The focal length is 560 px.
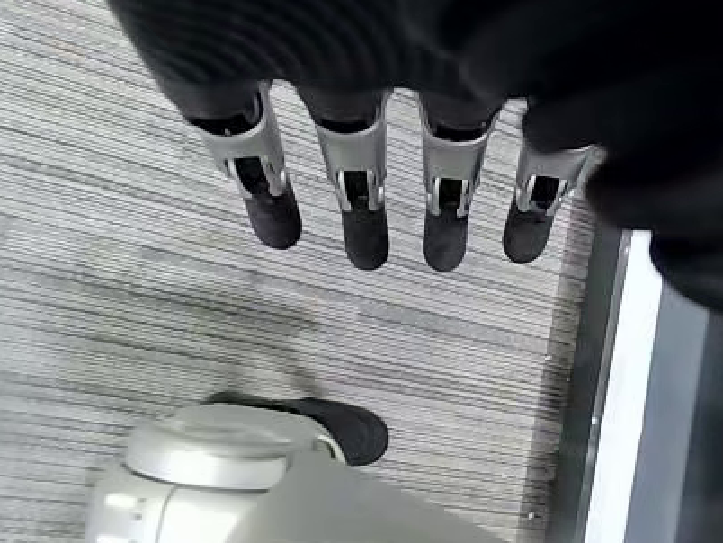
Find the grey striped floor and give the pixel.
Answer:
(18, 238)

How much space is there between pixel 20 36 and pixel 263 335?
312 millimetres

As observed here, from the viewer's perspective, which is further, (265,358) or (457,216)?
(265,358)

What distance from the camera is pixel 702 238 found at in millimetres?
61

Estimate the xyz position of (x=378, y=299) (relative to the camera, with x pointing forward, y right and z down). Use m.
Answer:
(0.553, 0.017, 0.028)

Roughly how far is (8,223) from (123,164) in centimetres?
10.3

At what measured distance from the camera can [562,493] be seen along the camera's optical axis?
51.3 centimetres

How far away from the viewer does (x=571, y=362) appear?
57.1cm

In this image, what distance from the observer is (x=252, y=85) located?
0.104 metres

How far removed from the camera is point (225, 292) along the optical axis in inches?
21.22

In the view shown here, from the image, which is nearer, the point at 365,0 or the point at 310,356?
the point at 365,0

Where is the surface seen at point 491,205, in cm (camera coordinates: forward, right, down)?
(57.8, 13.4, -6.7)

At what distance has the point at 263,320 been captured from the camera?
1.772ft

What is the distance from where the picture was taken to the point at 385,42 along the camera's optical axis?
0.258 ft

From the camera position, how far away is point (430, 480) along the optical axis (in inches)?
21.35

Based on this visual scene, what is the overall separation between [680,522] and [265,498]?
425 millimetres

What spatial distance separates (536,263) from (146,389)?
0.394 m
